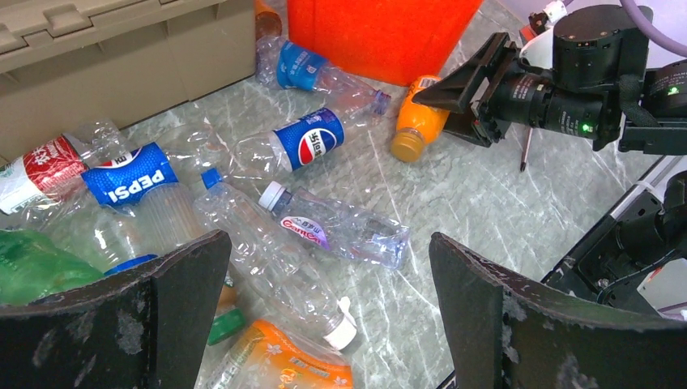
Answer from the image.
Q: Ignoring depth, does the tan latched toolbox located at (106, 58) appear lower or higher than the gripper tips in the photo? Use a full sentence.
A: In the photo, the tan latched toolbox located at (106, 58) appears higher than the gripper tips.
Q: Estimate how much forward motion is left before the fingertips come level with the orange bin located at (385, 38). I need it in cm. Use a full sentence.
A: Counting only the direction the gripper points, the orange bin located at (385, 38) is ahead of the jaw tips by 38.1 centimeters.
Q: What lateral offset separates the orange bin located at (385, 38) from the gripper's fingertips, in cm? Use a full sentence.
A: The lateral shift required before the jaws line up with the orange bin located at (385, 38) is 6.0 centimeters to the right.
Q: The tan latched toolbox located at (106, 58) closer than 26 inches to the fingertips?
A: yes
